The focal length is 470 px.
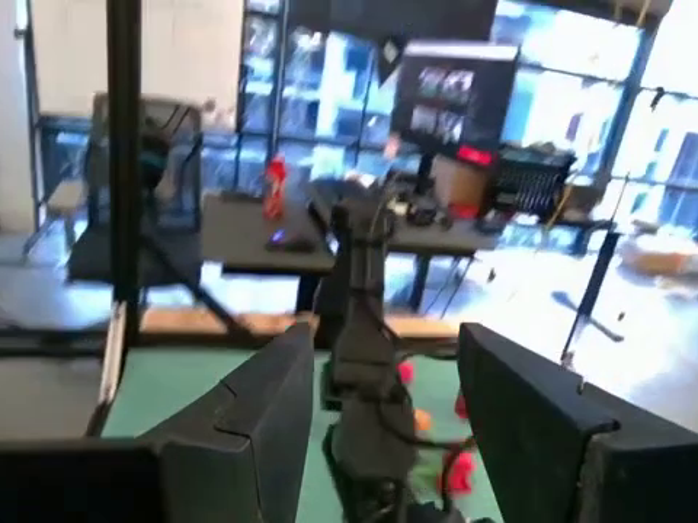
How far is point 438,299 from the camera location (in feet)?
11.189

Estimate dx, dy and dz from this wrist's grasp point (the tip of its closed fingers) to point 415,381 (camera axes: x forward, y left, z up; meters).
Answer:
(0.764, -0.112, -0.204)

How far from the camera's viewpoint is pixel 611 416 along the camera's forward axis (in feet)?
0.210

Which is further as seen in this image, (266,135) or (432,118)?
(266,135)

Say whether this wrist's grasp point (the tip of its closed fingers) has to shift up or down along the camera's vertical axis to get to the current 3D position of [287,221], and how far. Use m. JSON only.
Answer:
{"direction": "up", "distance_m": 0.142}

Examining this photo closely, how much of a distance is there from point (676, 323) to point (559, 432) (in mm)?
4360

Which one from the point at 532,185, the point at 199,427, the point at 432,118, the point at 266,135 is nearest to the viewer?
the point at 199,427

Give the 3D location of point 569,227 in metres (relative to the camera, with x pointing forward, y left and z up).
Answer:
(2.785, -1.311, 0.203)

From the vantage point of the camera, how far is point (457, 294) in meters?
3.575

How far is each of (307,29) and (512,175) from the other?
1920 millimetres

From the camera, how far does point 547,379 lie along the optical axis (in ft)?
0.246

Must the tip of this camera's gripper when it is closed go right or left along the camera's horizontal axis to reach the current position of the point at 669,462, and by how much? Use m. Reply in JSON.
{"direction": "right", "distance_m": 0.021}

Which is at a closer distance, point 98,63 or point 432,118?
point 432,118

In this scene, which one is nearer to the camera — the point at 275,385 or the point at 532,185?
the point at 275,385

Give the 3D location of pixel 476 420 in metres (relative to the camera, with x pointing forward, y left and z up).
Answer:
(0.094, -0.026, -0.032)

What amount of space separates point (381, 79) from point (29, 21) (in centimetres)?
230.6

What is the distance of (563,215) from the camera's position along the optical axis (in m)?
2.779

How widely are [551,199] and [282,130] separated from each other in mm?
2037

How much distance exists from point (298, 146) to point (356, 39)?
2.939 ft

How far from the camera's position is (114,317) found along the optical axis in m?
0.764

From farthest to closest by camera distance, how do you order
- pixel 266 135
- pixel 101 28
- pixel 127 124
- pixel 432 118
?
pixel 266 135 → pixel 101 28 → pixel 432 118 → pixel 127 124

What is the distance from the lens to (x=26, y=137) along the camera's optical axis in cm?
303.7

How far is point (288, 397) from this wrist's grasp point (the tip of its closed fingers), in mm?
42

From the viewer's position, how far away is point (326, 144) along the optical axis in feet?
12.232

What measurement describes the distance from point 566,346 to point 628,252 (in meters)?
2.311

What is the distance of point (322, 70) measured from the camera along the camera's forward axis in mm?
3524

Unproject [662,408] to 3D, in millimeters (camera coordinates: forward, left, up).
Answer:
(2496, -1684, -794)
